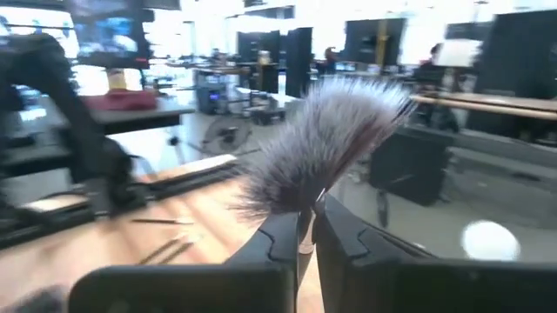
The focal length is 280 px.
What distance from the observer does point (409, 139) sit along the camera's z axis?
7.464ft

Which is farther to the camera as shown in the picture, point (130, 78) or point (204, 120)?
point (204, 120)

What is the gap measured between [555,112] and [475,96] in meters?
0.603

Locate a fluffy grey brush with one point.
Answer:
(322, 143)

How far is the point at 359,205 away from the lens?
223.2 centimetres

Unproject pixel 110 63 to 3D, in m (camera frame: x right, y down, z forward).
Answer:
(-0.610, -0.352, 1.030)

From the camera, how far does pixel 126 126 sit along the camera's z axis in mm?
955

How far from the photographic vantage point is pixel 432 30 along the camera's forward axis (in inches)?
112.81

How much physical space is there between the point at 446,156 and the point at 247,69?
3.547 meters

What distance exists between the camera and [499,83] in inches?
100.55

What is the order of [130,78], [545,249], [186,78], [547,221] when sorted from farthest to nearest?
[186,78] → [547,221] → [545,249] → [130,78]

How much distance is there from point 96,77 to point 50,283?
0.907 m

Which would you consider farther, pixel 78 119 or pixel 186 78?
pixel 186 78

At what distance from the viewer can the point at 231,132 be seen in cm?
307.4

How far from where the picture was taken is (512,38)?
8.051 ft

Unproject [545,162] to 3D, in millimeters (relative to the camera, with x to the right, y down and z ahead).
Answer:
(2417, 29, 2518)

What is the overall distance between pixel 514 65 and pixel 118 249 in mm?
3245

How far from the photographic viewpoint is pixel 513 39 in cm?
245.1
